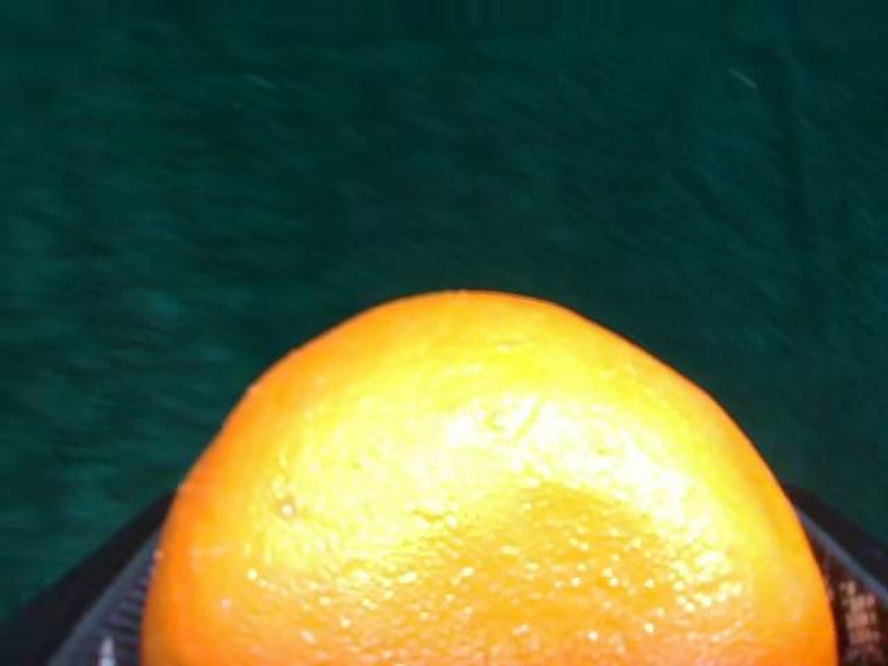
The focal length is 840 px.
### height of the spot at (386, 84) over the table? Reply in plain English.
It's 0 millimetres up.

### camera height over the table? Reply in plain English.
It's 242 millimetres up.

